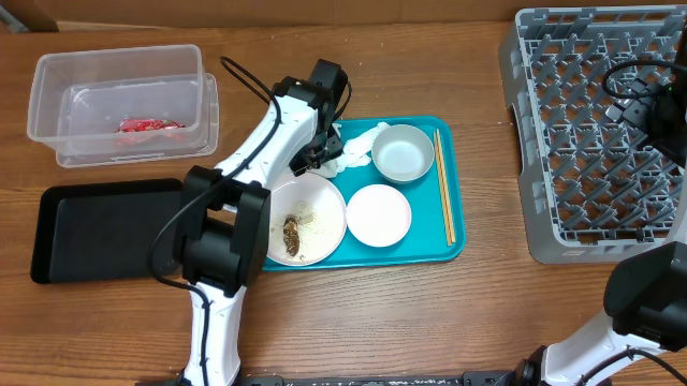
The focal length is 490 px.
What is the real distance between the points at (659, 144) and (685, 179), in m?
0.197
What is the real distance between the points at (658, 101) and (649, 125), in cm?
5.3
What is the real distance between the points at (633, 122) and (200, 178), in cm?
57.6
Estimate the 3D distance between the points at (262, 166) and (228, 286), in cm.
14.0
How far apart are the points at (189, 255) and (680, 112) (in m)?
0.589
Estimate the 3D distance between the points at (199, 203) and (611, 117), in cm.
58.3
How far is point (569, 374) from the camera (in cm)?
62.5
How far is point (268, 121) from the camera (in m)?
0.614
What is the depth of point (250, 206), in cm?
51.1
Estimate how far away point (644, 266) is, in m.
0.466
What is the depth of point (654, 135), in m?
0.660
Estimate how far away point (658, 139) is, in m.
0.658
